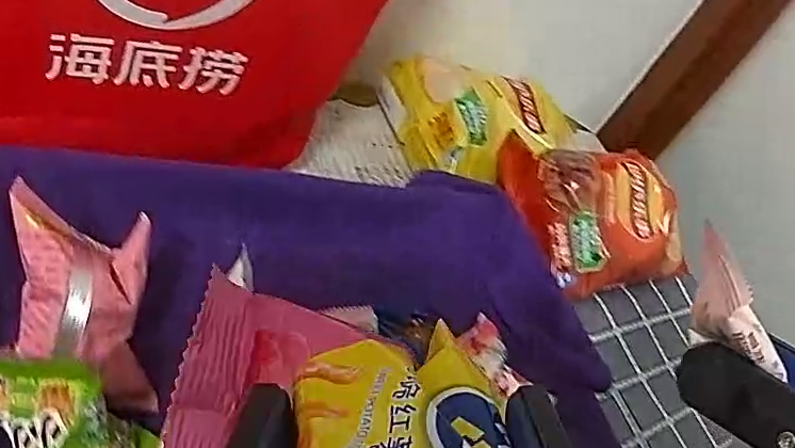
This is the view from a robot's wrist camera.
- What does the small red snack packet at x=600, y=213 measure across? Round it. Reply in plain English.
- Looks like 4 inches.
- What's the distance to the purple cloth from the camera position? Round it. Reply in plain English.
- It's roughly 16 inches from the lens.
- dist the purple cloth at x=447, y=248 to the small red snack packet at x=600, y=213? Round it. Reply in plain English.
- Best guess: 5 inches.
